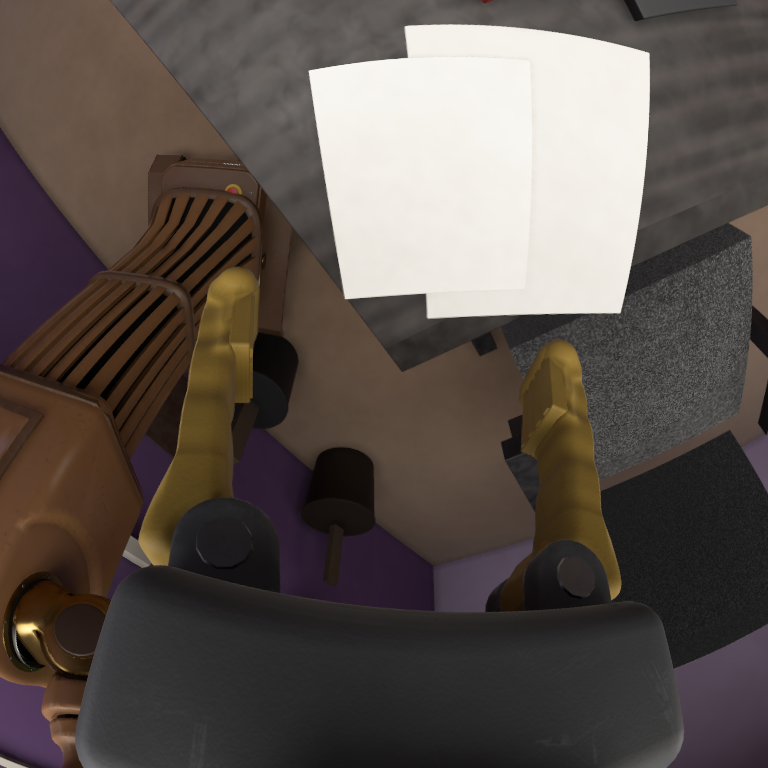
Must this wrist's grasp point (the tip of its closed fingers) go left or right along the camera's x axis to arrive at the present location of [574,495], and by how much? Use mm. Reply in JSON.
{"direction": "right", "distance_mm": 40}

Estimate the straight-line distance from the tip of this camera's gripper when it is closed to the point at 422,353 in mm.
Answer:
283

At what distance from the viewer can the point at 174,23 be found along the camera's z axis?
0.621 ft

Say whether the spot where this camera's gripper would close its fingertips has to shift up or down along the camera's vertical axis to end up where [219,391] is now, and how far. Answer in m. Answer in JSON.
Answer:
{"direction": "down", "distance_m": 0.020}

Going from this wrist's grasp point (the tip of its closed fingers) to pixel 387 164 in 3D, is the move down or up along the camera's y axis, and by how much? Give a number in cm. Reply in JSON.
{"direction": "up", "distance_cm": 16.6}

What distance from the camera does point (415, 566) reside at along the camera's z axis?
7.615 feet

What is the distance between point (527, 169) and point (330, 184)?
0.562 feet

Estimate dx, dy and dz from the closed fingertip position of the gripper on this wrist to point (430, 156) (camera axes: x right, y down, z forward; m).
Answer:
(0.033, -0.171, 0.143)

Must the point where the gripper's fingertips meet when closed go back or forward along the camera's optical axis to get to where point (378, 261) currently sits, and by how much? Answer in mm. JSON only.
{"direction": "forward", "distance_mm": 208}

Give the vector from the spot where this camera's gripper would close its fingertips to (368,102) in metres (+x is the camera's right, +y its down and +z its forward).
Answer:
(-0.019, -0.208, 0.115)

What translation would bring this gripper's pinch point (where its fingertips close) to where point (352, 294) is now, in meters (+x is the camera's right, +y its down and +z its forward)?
(-0.037, -0.069, 0.232)

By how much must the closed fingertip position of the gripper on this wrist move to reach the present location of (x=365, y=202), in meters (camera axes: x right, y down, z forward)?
(-0.022, -0.140, 0.172)

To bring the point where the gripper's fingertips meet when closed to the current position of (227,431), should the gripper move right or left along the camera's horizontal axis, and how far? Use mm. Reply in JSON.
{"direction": "left", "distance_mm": 39}

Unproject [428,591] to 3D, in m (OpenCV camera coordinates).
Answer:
(0.302, 1.410, 2.322)

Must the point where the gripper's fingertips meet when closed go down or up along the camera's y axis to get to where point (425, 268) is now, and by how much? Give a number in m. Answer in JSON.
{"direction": "up", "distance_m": 0.090}

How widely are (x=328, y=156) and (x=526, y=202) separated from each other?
17.7 cm

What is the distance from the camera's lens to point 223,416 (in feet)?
0.25

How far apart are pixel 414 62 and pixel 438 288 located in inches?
8.29

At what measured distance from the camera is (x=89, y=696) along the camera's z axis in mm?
23

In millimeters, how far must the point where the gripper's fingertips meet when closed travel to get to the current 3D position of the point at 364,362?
1269
